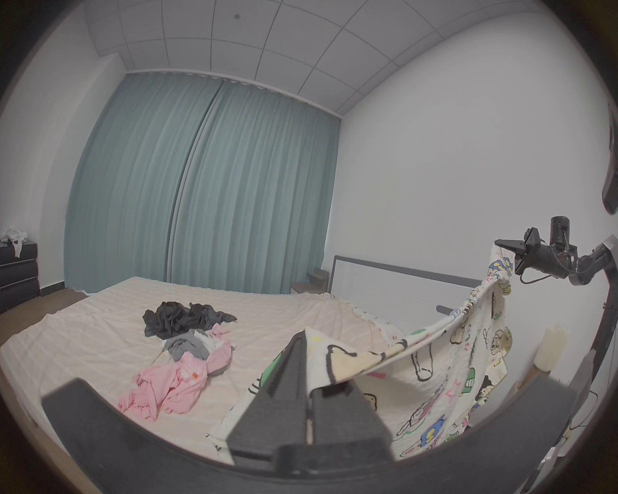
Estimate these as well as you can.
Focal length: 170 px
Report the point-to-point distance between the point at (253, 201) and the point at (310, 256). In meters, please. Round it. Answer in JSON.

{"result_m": 0.9}

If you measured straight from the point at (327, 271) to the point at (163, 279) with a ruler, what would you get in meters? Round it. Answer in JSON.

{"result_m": 1.8}

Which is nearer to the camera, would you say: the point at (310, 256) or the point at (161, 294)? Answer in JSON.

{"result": "point at (161, 294)"}

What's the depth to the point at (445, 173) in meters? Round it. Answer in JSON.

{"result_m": 0.8}

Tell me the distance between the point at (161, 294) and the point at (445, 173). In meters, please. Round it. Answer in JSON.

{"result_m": 2.1}

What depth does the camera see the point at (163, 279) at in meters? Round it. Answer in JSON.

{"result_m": 1.3}

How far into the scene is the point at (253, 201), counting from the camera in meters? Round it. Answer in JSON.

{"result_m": 1.7}

